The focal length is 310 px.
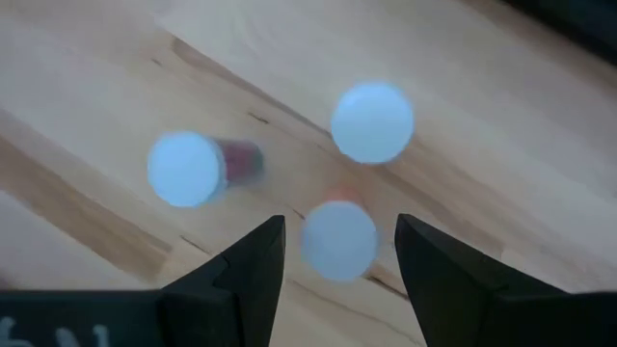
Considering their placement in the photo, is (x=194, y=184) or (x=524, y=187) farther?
(x=524, y=187)

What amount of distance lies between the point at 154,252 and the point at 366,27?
0.558ft

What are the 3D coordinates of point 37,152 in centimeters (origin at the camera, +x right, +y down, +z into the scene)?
(-16.3, -1.3, 18.4)

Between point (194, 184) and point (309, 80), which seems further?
point (309, 80)

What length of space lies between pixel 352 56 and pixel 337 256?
10.5cm

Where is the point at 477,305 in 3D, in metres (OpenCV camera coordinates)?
(0.033, 0.025, 0.060)

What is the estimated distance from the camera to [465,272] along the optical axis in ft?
0.21

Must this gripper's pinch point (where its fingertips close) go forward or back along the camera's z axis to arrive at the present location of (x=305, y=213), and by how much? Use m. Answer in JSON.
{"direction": "forward", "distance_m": 0.059}

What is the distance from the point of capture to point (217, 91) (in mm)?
169

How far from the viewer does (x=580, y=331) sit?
4.0 centimetres

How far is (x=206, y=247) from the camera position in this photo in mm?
176

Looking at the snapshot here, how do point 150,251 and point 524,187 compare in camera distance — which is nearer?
point 524,187

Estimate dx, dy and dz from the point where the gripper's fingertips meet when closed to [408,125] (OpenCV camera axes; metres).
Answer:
(0.021, -0.034, -0.010)

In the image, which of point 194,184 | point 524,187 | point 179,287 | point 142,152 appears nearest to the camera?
point 179,287

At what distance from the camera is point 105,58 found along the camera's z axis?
6.88 inches

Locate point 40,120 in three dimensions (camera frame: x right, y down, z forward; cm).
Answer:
(-15.9, -3.2, 18.2)

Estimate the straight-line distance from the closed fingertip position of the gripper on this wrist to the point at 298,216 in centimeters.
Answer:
6.2

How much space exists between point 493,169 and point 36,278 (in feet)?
0.89

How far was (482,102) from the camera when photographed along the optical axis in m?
0.15

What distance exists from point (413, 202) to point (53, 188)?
0.683 feet

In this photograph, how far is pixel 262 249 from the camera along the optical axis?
0.254ft

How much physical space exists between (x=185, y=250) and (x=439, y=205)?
5.55 inches

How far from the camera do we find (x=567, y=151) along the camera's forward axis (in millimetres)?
151

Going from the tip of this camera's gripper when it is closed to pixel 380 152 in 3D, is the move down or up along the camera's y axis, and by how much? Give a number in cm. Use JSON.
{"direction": "up", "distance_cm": 2.6}

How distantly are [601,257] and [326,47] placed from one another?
0.17 m

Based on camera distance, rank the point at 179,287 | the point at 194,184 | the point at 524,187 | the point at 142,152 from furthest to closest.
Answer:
the point at 142,152, the point at 524,187, the point at 194,184, the point at 179,287

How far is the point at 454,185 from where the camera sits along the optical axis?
0.518ft
